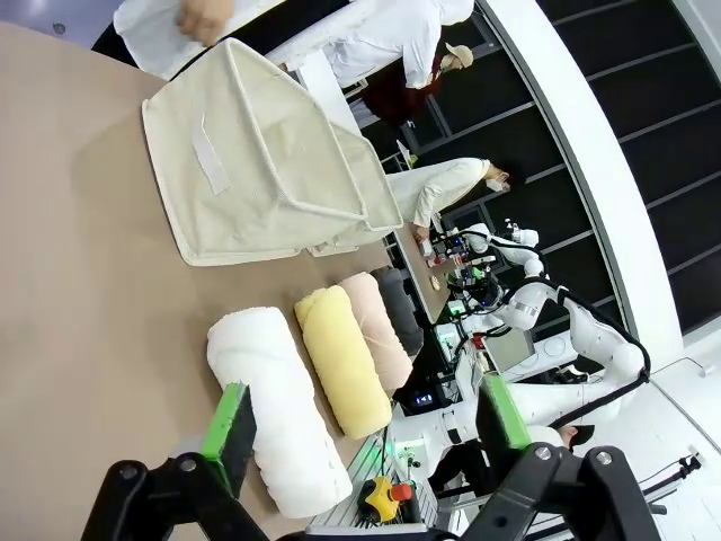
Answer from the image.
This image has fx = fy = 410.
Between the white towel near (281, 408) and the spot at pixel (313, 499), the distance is 10 centimetres.
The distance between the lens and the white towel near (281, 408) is 35 centimetres.
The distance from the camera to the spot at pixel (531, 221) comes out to 455 centimetres.
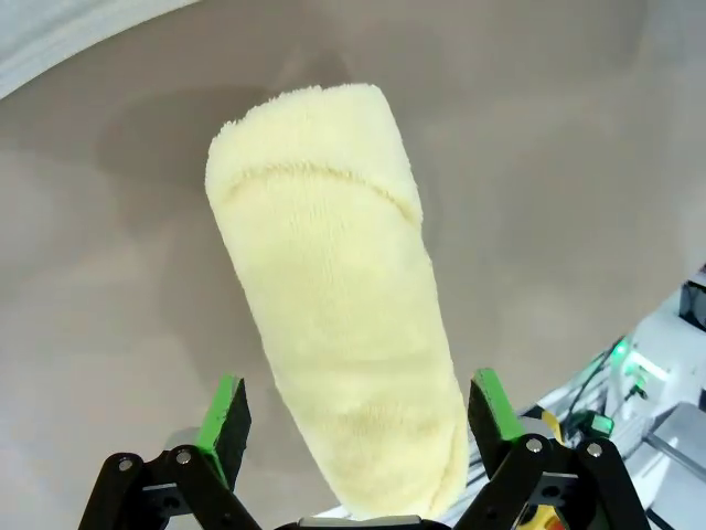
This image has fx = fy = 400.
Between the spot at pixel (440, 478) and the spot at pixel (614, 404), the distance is 55 centimetres.
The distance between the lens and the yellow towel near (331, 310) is 14 centimetres.
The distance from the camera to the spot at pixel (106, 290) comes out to 17 centimetres.
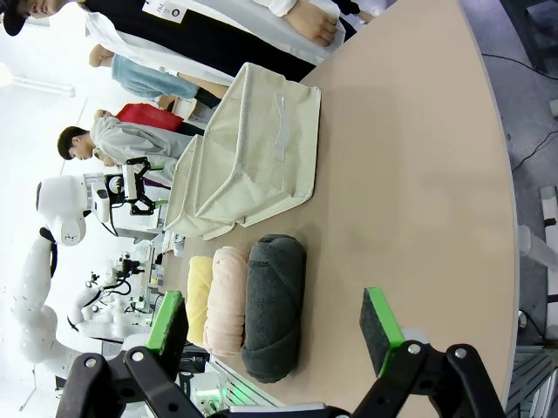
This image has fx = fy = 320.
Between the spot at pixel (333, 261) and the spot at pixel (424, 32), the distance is 33 centimetres.
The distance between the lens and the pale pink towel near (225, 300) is 57 centimetres.
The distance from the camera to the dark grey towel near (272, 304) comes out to 41 centimetres.
